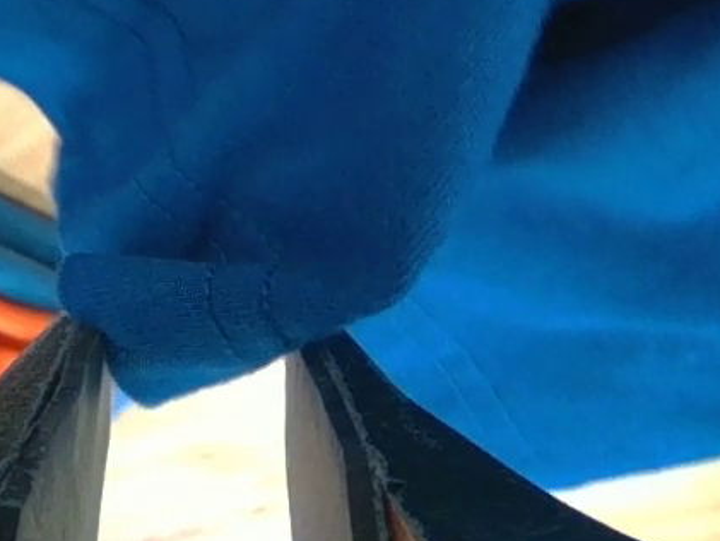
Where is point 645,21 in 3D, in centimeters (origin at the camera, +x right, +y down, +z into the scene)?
(3.3, -2.9, 13.3)

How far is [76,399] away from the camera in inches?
4.11

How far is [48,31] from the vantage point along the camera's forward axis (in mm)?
153

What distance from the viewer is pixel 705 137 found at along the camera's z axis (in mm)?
136

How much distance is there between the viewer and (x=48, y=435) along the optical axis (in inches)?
3.67

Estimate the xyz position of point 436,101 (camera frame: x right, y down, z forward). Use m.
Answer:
(0.008, -0.019, 0.124)

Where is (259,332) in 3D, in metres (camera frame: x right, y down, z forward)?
(-0.013, 0.007, 0.134)

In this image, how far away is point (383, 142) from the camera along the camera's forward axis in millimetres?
127

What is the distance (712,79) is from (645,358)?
72mm

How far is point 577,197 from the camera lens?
0.514 ft

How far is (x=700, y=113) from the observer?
133mm

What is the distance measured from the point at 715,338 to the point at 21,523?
131 mm

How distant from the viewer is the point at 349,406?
4.15 inches

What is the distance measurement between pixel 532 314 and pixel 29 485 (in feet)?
0.37

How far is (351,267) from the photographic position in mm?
130

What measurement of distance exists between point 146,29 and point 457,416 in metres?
0.10
